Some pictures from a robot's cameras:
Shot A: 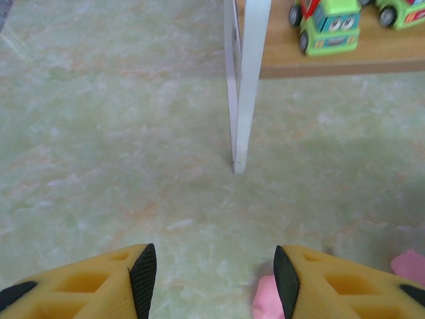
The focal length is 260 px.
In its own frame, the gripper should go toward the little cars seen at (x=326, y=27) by 6.0 cm to the right and 6.6 cm up.
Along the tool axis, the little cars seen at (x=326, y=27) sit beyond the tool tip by 9.3 cm.
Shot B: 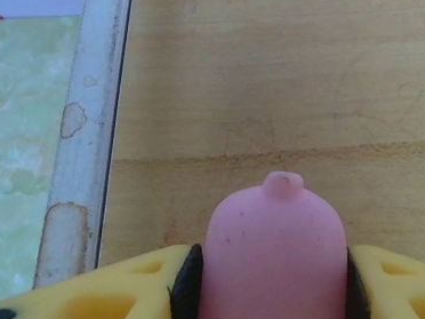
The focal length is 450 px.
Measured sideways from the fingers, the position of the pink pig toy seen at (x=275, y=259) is 0.1 cm to the right.
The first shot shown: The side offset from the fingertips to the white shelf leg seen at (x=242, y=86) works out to 1.6 cm to the right.
